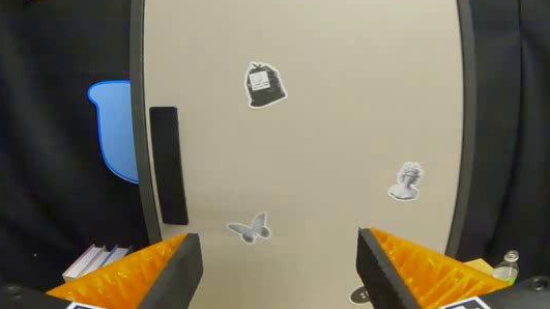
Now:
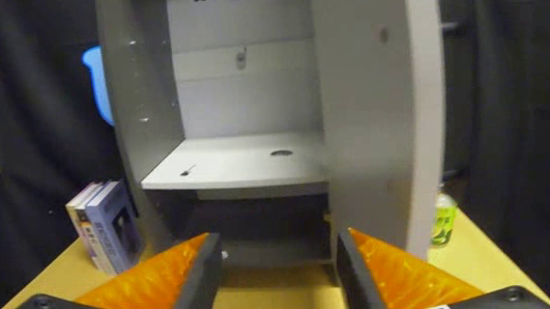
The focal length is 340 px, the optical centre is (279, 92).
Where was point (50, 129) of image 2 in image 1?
[41, 167]
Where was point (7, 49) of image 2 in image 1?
[0, 67]
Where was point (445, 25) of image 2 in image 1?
[495, 82]
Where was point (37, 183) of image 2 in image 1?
[22, 225]
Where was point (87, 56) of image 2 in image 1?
[94, 90]
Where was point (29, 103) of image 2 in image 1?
[19, 134]
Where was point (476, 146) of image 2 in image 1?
[511, 208]
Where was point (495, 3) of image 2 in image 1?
[544, 61]
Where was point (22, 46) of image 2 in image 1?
[18, 65]
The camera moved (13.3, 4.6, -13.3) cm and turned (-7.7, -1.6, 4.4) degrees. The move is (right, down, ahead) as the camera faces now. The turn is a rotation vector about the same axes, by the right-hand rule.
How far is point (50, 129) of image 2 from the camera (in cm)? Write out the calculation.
Match in image 1: (41, 167)
Lens distortion: too large to triangulate
Depth by eye ≈ 95.0 cm
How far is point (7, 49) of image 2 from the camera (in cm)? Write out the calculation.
Match in image 1: (0, 67)
Lens distortion: too large to triangulate
Depth by eye ≈ 89.3 cm
